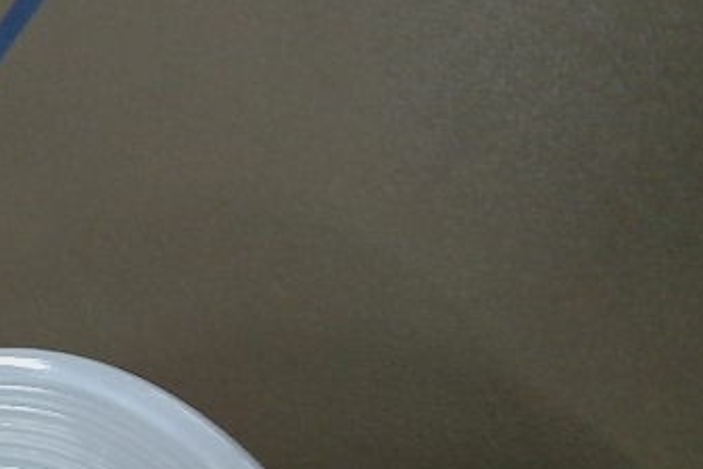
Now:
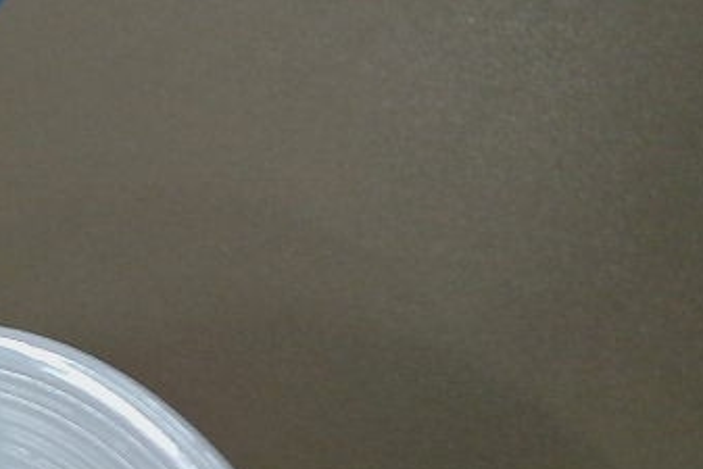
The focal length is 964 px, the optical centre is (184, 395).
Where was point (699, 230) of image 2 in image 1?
[653, 260]
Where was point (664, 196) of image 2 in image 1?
[621, 228]
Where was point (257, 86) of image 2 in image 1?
[250, 122]
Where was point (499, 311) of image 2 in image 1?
[471, 337]
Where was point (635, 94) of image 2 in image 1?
[594, 130]
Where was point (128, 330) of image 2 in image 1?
[137, 354]
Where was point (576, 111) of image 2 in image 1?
[541, 146]
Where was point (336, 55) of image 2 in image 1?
[322, 92]
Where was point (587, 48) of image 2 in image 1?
[551, 86]
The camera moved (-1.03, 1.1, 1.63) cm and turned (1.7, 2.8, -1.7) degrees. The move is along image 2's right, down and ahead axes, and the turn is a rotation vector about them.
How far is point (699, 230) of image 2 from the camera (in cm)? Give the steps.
In image 1: (653, 260)
Lens distortion: small
Without the rotation = (653, 260) rotated by (-1.7, -2.8, 1.7) degrees = (598, 305)
Disparity in x = 598 - 699 = -101 px
Pixels from centre = 598 - 184 = 414 px
Depth = (focal length × move right - pixels from centre × move ahead) / disparity = (964 × (-1.03) - 414 × 1.63) / (-101) = (-992.92 - 674.82) / (-101) = -1667.74 / (-101) = 16.5 cm
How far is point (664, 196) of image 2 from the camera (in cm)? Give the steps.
In image 1: (621, 228)
Lens distortion: small
Without the rotation = (621, 228) rotated by (-1.7, -2.8, 1.7) degrees = (568, 272)
Disparity in x = 568 - 664 = -96 px
Pixels from centre = 568 - 184 = 384 px
Depth = (focal length × move right - pixels from centre × move ahead) / disparity = (964 × (-1.03) - 384 × 1.63) / (-96) = (-992.92 - 625.92) / (-96) = -1618.84 / (-96) = 16.9 cm
